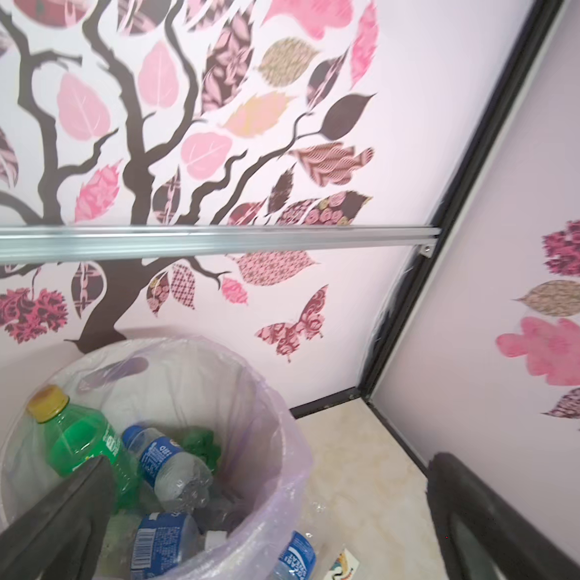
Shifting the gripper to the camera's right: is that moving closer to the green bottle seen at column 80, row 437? No
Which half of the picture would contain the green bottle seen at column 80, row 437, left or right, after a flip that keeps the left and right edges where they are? Left
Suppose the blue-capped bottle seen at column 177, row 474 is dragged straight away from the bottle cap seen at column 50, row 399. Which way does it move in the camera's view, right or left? Right
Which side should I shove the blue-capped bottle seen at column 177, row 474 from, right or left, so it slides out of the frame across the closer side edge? Right
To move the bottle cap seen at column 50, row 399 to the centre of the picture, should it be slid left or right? Right
